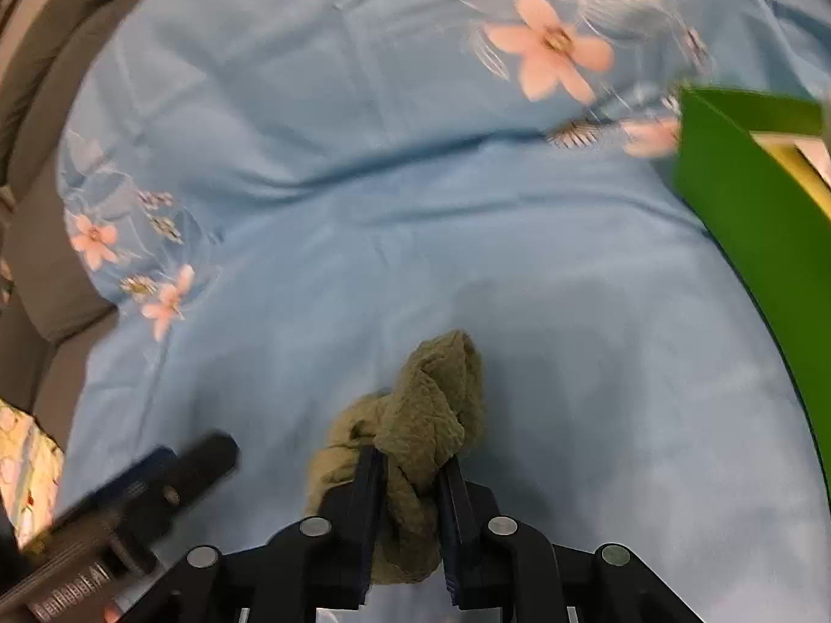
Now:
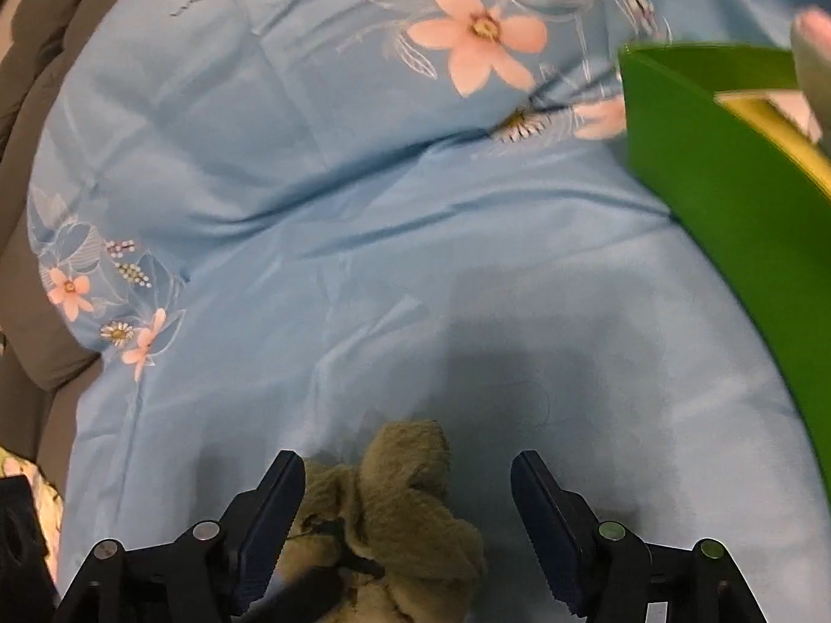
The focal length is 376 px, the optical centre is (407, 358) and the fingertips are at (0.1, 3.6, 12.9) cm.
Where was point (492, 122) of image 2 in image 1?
[548, 127]
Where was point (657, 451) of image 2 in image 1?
[676, 423]
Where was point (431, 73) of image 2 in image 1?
[504, 74]
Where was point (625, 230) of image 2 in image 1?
[666, 238]
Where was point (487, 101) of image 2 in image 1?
[549, 108]
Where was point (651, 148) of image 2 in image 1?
[696, 172]
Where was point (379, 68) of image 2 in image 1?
[455, 62]
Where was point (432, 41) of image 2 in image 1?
[508, 45]
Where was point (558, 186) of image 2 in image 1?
[612, 192]
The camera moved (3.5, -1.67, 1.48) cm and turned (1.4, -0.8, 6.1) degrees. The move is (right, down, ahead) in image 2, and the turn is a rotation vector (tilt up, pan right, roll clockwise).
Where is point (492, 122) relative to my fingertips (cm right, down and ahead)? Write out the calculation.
Same point in image 1: (548, 127)
Lens distortion: too large to triangulate
Estimated depth ≈ 23.3 cm
Right of the camera ≈ 6.3 cm
Down from the camera ≈ -17.5 cm
From the fingertips = (right, down, depth) − fingertips = (6.3, -17.5, 23.3) − (0.1, 3.6, 12.9) = (6.2, -21.1, 10.4) cm
Between the fingers? no
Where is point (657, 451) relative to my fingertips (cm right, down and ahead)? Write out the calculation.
Same point in image 1: (676, 423)
Lens distortion: too large to triangulate
Estimated depth ≈ 11.0 cm
Right of the camera ≈ 9.0 cm
Down from the camera ≈ 3.3 cm
From the fingertips = (right, down, depth) − fingertips = (9.0, 3.3, 11.0) − (0.1, 3.6, 12.9) = (8.9, -0.3, -1.9) cm
Between the fingers? no
